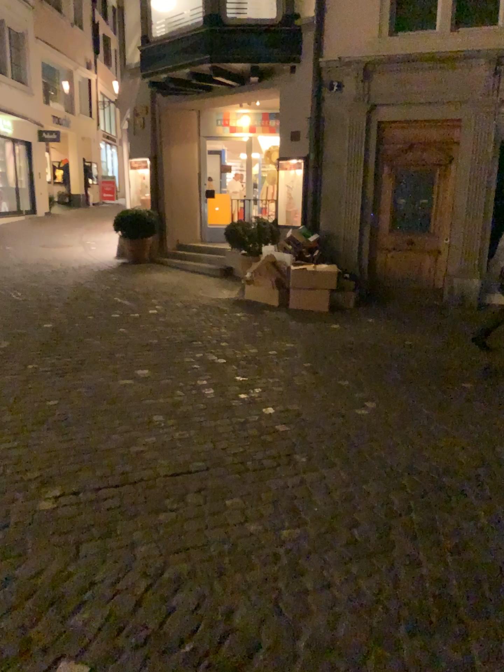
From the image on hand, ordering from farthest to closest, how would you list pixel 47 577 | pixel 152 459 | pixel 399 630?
pixel 152 459
pixel 47 577
pixel 399 630

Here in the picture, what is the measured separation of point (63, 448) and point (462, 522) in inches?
81.1

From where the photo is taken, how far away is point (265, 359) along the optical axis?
191 inches

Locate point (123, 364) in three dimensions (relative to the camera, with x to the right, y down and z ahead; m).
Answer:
(-1.03, 0.29, 4.53)

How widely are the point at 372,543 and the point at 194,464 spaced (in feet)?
3.41

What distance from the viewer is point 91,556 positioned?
85.4 inches

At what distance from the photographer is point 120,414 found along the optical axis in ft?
11.6

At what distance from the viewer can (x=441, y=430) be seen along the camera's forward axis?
11.5ft

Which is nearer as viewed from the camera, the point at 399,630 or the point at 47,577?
the point at 399,630

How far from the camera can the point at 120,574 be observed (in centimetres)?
207

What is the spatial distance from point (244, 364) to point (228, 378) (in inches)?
14.8

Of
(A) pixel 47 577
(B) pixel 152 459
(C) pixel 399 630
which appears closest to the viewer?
(C) pixel 399 630

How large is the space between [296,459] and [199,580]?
3.62ft

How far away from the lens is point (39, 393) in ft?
12.7

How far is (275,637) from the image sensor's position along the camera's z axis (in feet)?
5.91

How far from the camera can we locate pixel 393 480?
283cm

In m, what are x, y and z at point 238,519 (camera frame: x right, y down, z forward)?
(-0.05, 0.84, 2.45)

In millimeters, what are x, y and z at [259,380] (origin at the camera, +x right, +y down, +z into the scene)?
(69, 400, 4297)

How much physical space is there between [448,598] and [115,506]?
1.42 metres

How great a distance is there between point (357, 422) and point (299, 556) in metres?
1.48

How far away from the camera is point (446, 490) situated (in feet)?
8.98
